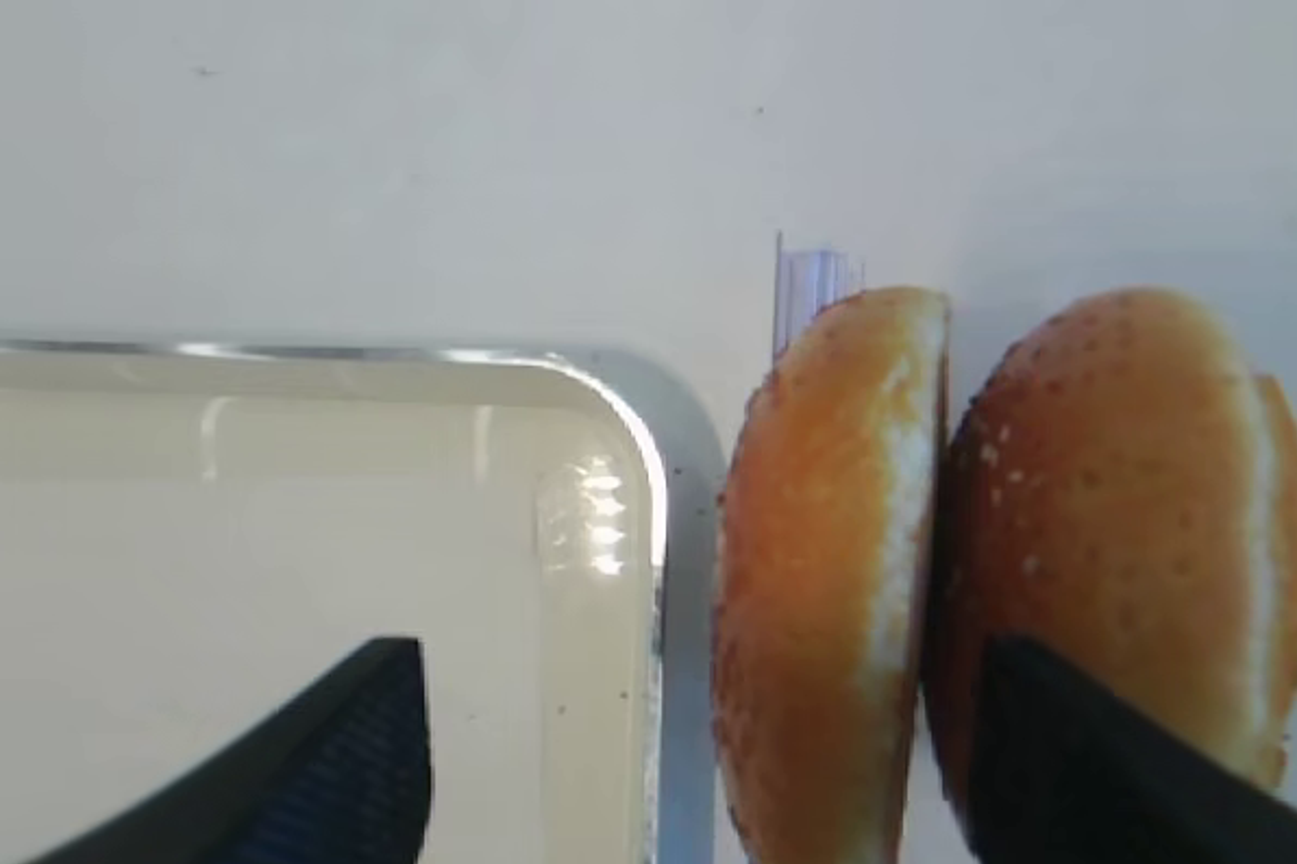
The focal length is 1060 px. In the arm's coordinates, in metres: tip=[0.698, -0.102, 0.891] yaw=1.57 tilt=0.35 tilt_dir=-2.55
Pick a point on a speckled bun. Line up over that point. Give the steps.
Speckled bun: at (1121, 525)
Going straight down, the gripper lands at: (713, 686)
Error right in the picture: about 0.048 m
Error up in the picture: about 0.021 m
Picture right, in the arm's axes = (cos(yaw), sin(yaw)) = (cos(1.57), sin(1.57)) = (0.001, 1.000)
Picture up, in the arm's axes = (-sin(yaw), cos(yaw)) = (-1.000, 0.001)
Move = error right * picture right + error up * picture up = 0.048 * (0.001, 1.000) + 0.021 * (-1.000, 0.001) = (-0.021, 0.048) m
Goal = tip + move = (0.698, -0.102) + (-0.021, 0.048) = (0.677, -0.054) m
Length of the move = sqrt((-0.021)^2 + 0.048^2) = 0.052 m
Already lined up (within 0.02 m)? 0.052 >= 0.02, so no
